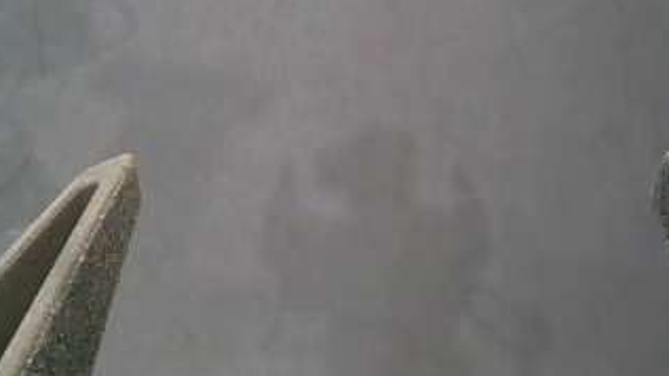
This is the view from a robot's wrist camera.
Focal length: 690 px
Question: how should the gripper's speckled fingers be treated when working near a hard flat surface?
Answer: lower them slowly and stop at light contact so the tips don't scrape or bend.

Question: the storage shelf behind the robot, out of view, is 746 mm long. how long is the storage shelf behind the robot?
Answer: the storage shelf is 746 mm long.

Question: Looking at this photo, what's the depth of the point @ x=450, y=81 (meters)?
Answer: 0.439

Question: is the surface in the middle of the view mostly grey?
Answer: yes, mostly grey

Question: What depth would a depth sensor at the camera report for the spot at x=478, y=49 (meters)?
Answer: 0.448

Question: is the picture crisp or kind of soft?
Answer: soft and a bit grainy

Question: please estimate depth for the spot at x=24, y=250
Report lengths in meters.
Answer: 0.096

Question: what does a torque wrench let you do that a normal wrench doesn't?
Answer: it lets you tighten a bolt to a specific torque.

